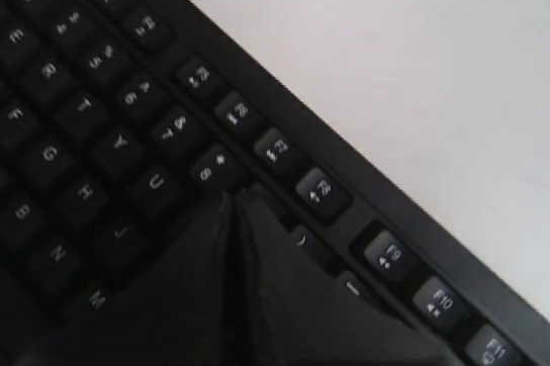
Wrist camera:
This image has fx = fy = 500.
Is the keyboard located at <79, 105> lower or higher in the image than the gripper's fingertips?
Higher
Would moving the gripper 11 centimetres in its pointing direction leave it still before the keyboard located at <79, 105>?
No
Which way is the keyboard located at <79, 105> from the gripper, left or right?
left
